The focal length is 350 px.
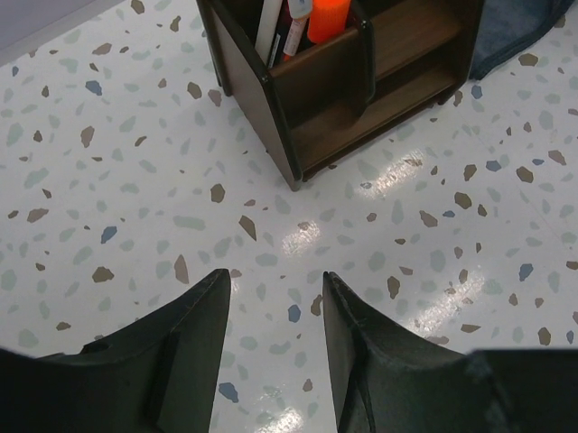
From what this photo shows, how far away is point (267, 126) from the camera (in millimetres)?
278

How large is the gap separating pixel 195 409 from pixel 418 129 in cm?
33.8

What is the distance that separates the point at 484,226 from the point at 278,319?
0.218 metres

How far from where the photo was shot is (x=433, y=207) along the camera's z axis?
13.56 inches

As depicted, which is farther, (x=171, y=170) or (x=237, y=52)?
(x=171, y=170)

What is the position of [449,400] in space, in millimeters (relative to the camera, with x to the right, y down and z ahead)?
(17, 20, 38)

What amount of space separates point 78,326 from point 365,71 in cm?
32.9

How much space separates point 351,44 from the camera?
0.792 feet

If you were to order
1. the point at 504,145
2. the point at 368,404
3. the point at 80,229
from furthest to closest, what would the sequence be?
the point at 504,145, the point at 80,229, the point at 368,404

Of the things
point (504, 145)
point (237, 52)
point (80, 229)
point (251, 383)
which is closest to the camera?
point (237, 52)

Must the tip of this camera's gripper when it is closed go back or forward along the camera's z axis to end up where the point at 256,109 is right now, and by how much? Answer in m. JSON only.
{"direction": "forward", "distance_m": 0.137}

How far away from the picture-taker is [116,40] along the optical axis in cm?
37.0

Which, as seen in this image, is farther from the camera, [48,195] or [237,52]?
[48,195]

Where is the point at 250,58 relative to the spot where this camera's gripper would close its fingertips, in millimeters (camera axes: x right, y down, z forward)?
(-20, -126, 73)

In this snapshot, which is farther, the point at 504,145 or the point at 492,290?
the point at 504,145

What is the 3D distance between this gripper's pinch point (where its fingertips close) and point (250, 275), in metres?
0.186

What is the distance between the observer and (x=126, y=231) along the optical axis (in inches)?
13.17

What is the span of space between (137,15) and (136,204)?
0.685ft

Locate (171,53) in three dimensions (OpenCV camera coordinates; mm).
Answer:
(-130, -175, 368)

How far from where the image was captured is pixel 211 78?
364 mm

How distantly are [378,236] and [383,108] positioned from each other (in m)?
0.118

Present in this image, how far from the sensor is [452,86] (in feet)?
1.083

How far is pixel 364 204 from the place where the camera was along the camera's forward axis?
1.128ft

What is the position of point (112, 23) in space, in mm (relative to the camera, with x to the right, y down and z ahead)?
(-196, -211, 373)

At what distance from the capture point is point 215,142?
35.2cm

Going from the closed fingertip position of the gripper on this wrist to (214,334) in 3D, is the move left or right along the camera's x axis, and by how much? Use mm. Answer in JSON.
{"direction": "left", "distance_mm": 18}
